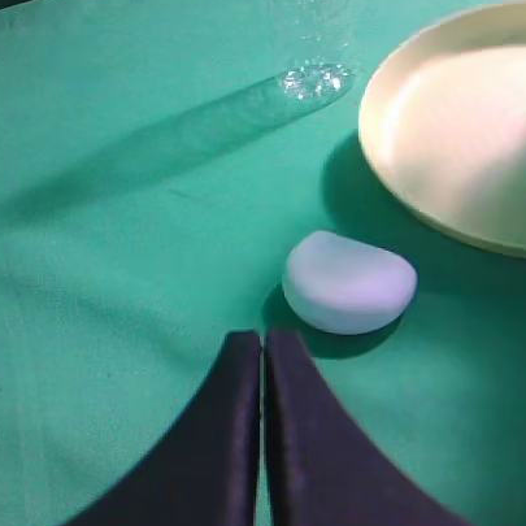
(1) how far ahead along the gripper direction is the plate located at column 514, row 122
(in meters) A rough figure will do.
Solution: 0.24 metres.
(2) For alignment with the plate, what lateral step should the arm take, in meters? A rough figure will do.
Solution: Right: 0.14 metres.
